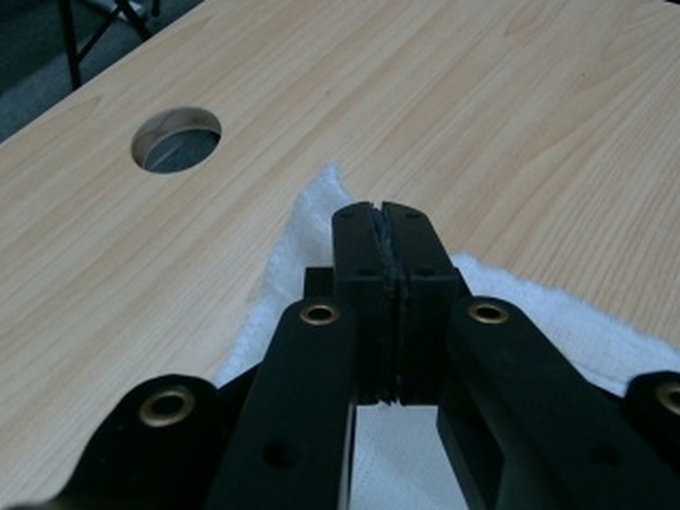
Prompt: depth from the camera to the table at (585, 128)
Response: 9.1 inches

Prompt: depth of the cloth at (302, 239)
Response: 8.3 inches

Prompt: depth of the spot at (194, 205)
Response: 8.9 inches

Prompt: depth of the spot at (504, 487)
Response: 2.4 inches

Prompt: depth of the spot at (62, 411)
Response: 7.0 inches

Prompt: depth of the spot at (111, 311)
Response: 7.8 inches

